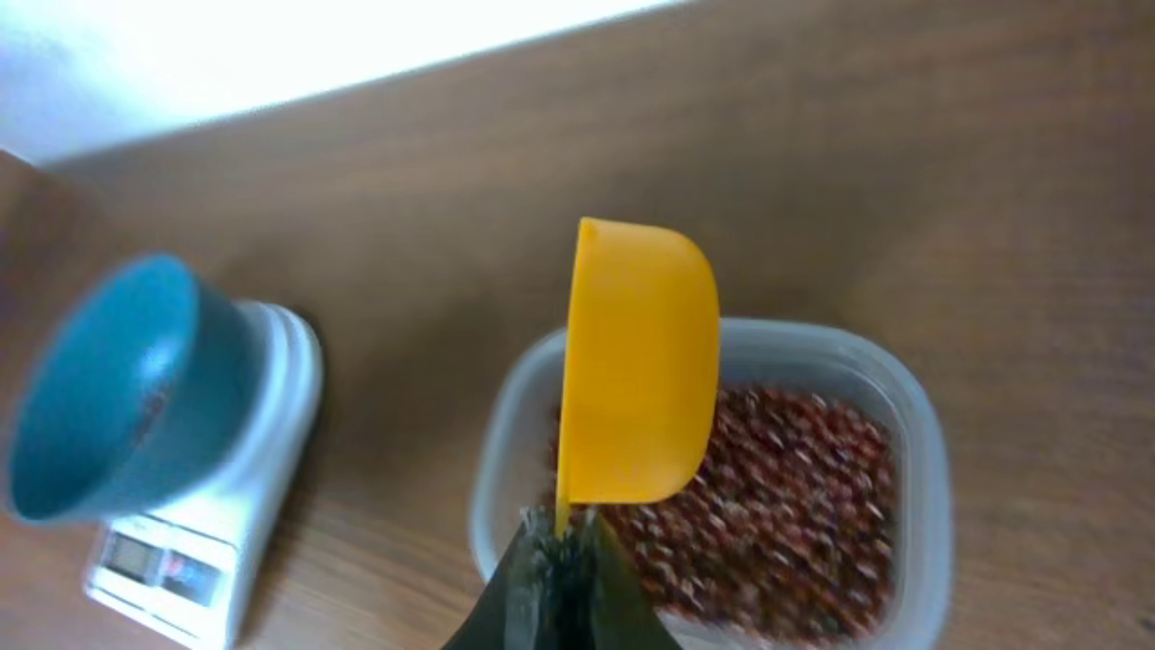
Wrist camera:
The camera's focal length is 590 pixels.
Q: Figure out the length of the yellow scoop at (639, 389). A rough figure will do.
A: Looks like 53 mm.
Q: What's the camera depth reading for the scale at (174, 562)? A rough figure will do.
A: About 374 mm from the camera.
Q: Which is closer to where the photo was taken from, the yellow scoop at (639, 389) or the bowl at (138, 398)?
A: Looks like the yellow scoop.
